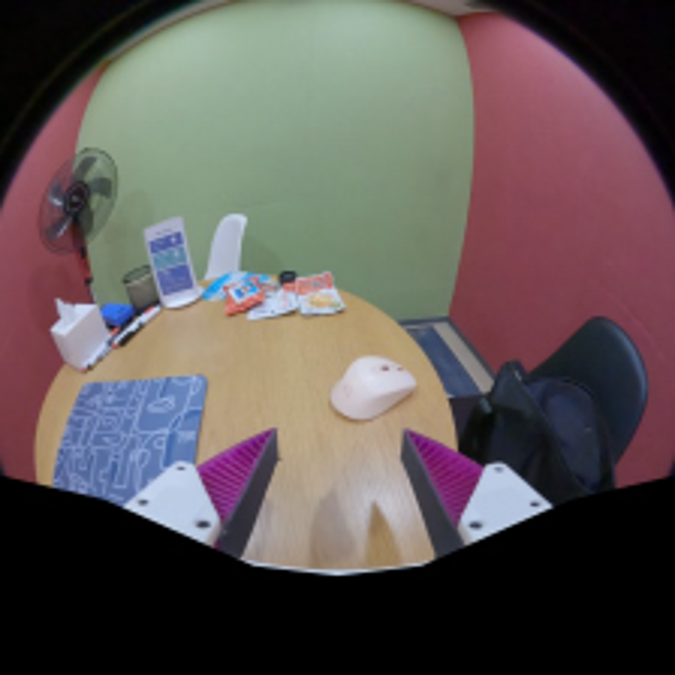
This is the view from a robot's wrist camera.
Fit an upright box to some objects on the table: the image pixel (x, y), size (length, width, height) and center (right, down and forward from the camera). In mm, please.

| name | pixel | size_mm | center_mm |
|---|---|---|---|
| white computer mouse | [372, 384] | [99, 58, 45] | [43, 64, 317] |

